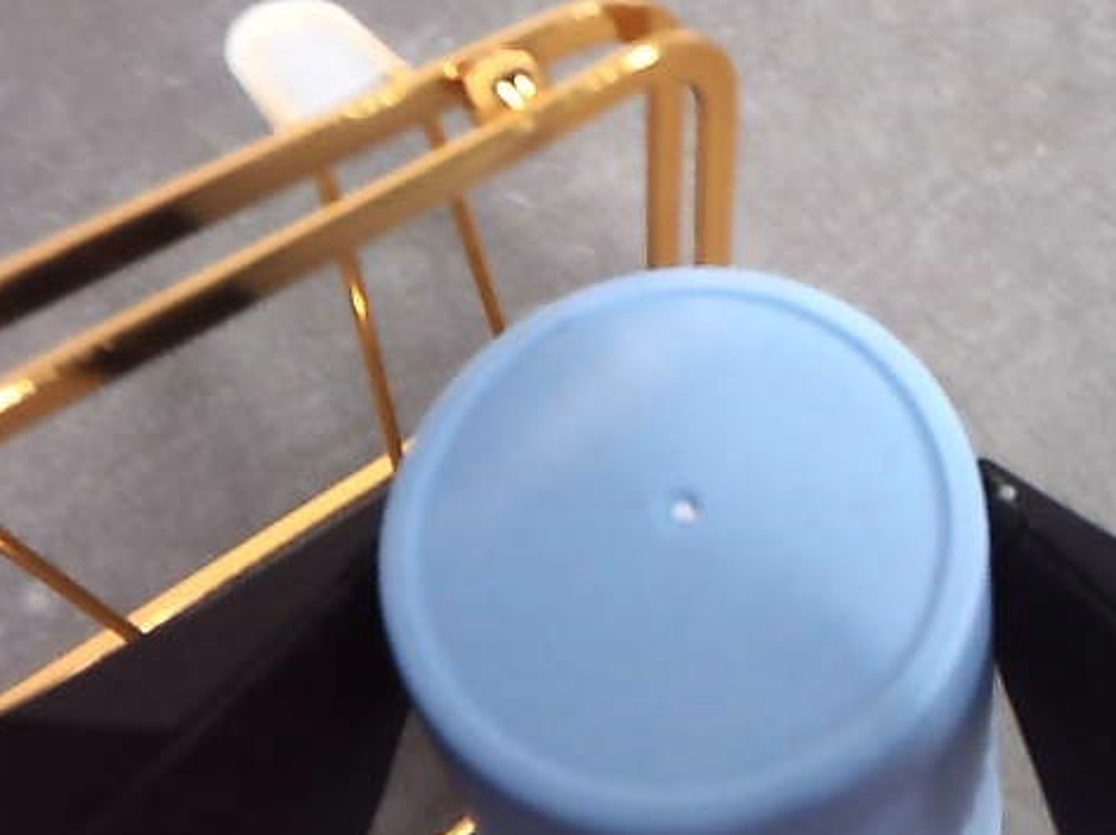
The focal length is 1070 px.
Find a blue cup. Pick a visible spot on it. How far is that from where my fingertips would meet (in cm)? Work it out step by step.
Where the fingertips would meet: at (705, 500), depth ≈ 13.3 cm
Blue cup: at (685, 531), depth ≈ 9.4 cm
Ahead = object depth − fingertip depth = 9.4 − 13.3 = -3.9 cm
Right of the fingertips ≈ -0.2 cm
Down from the fingertips ≈ -0.5 cm
Straight-line distance = √(ahead² + right² + down²) = √((-3.9)² + (-0.2)² + (-0.5)²) = 3.9 cm
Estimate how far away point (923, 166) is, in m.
0.339
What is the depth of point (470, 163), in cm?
11.8
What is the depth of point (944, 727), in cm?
8.8
